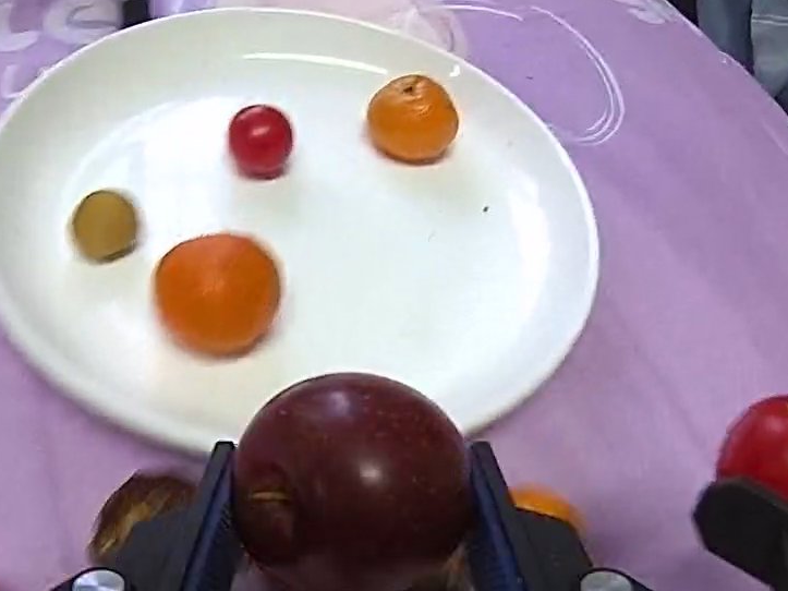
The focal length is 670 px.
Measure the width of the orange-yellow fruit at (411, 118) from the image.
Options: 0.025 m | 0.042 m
0.042 m
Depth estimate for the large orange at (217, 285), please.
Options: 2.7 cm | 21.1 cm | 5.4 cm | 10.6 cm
21.1 cm
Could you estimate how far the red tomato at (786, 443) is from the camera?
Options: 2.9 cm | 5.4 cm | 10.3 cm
10.3 cm
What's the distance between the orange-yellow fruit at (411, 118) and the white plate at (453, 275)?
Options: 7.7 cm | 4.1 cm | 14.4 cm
7.7 cm
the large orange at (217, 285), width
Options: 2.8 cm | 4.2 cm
4.2 cm
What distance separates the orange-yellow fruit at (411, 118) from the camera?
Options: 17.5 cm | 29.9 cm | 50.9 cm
29.9 cm
